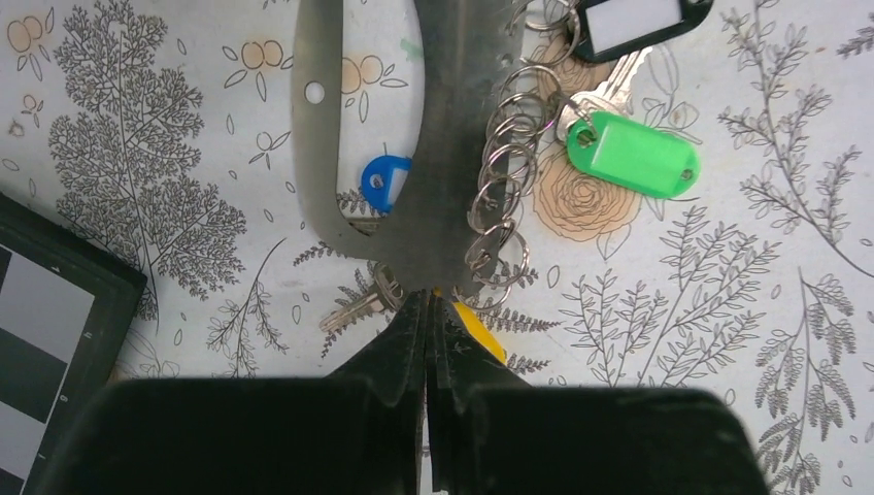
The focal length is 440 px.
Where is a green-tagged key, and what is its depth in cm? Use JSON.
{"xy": [627, 154], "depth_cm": 15.6}
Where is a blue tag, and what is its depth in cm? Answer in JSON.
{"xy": [387, 170], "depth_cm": 17.0}
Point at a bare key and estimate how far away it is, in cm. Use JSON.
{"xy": [383, 296], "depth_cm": 18.5}
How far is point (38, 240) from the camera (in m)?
0.172
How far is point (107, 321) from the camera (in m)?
0.178
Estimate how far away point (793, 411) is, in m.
0.179
